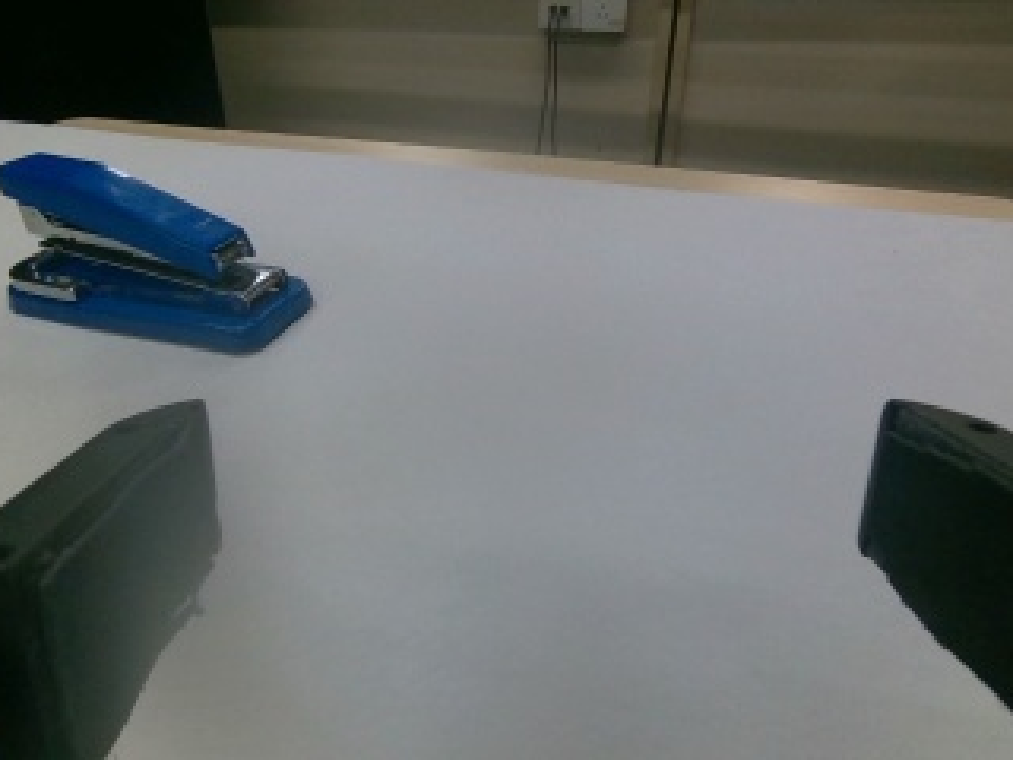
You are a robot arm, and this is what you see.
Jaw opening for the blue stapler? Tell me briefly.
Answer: Around 5.8 cm, I'd say.
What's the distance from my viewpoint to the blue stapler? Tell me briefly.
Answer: About 27.8 cm from the camera.
